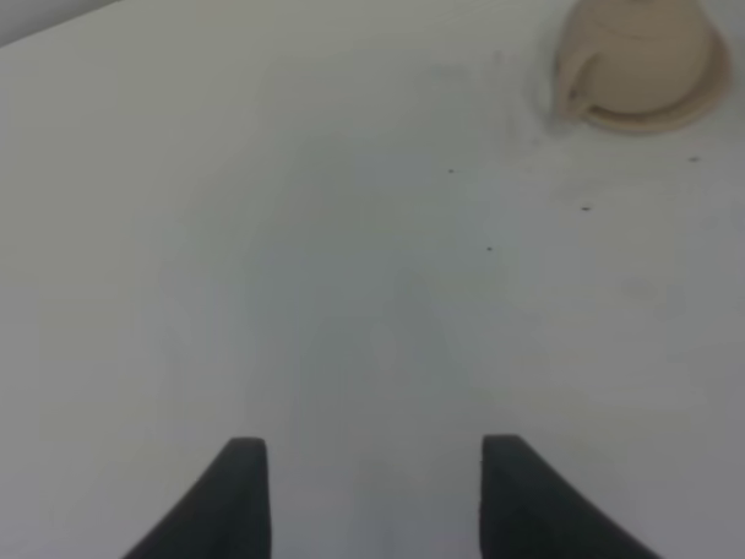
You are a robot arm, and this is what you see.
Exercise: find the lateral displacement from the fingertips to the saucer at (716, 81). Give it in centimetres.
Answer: It's 21.8cm right.
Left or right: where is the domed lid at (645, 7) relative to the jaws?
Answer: I'm going with right.
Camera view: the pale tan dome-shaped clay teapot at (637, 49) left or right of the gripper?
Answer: Should be right.
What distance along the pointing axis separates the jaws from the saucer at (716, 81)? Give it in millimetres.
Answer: Roughly 366mm.
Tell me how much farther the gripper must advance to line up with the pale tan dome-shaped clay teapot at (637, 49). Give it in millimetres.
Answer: About 356mm, forward only.
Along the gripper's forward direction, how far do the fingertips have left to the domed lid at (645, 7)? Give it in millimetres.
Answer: Close to 364mm.
